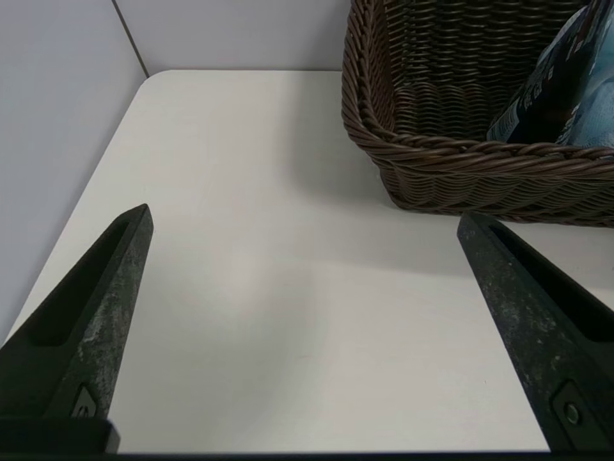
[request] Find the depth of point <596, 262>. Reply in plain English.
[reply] Roughly 11.0 in.
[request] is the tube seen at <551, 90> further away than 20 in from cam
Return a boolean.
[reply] false
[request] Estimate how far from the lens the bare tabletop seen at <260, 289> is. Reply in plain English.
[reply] Around 11.2 in.
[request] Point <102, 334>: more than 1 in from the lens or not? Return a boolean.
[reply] true
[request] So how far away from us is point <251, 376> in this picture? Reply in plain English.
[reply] 9.9 in or so.
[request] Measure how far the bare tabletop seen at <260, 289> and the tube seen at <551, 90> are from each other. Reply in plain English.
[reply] Roughly 8.0 in in a straight line.
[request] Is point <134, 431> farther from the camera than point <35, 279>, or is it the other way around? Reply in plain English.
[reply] That's point <35, 279>.
